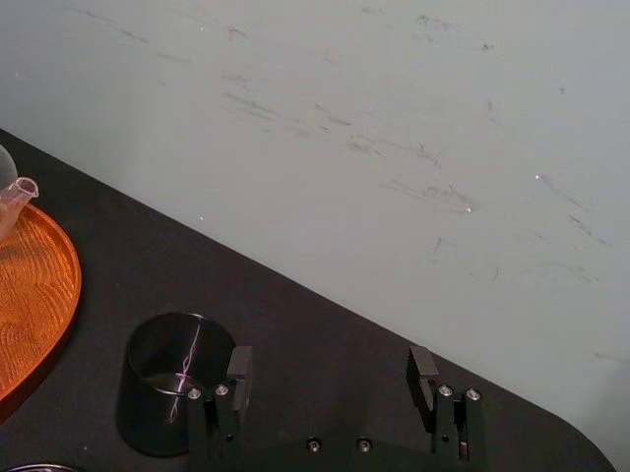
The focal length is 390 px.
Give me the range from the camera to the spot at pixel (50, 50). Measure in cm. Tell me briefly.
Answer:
45.0cm, roughly.
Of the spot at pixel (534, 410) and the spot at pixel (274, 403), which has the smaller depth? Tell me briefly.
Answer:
It's the spot at pixel (274, 403).
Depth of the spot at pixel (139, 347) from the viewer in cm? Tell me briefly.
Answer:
Around 24.1cm.
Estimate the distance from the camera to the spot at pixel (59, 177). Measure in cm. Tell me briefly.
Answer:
Depth: 46.0cm.
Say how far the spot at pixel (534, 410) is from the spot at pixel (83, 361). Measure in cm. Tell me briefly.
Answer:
Best guess: 42.8cm.
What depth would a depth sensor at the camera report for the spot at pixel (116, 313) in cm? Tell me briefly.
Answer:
31.4cm from the camera.
